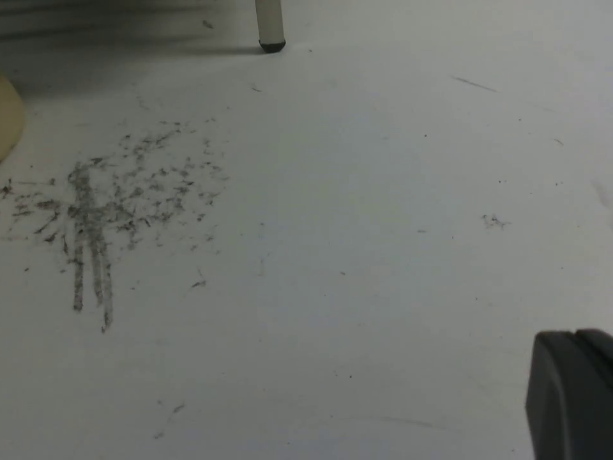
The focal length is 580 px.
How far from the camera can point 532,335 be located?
264 millimetres

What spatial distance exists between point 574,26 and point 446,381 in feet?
1.239

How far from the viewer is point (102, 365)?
10.72 inches

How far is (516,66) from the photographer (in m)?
0.447

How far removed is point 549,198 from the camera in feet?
1.089

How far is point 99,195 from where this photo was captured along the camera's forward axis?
1.203ft

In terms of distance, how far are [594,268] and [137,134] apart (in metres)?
0.305

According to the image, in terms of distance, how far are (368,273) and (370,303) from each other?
2.0cm

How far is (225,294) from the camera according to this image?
0.976ft

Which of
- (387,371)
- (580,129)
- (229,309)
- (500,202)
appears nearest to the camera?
(387,371)

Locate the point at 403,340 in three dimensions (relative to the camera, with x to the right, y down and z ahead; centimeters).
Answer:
(4.5, 5.1, 26.8)

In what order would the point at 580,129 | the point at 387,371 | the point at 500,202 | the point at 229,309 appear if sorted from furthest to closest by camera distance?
the point at 580,129 → the point at 500,202 → the point at 229,309 → the point at 387,371

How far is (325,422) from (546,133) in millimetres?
249

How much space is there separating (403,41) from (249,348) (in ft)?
1.070

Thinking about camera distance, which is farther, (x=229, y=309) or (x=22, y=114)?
(x=22, y=114)

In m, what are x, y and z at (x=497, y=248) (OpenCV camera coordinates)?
(0.102, 0.010, 0.306)

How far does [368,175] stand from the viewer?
0.361 m

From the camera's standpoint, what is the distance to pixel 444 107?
1.349 ft

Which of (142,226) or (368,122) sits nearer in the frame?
(142,226)

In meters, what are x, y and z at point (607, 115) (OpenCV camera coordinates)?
(0.204, -0.077, 0.388)

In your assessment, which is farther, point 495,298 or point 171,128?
point 171,128

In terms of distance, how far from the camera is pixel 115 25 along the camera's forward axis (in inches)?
21.90

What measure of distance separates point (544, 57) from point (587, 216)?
190 millimetres
